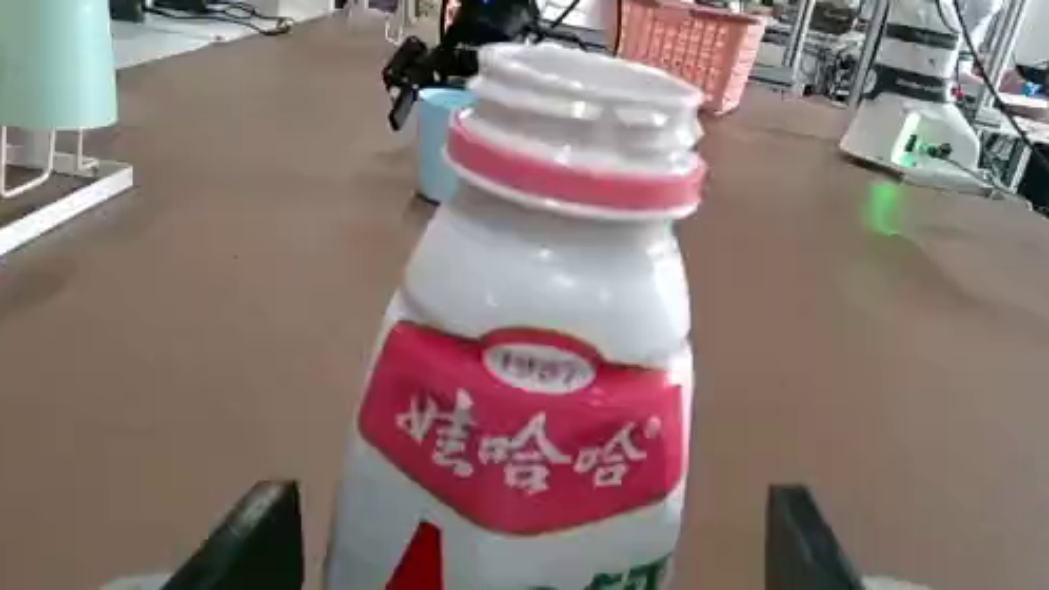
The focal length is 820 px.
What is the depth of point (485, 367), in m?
0.116
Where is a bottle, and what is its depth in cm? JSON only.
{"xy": [506, 428], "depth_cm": 11.6}
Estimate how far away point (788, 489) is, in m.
0.136
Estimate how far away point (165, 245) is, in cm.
49.2
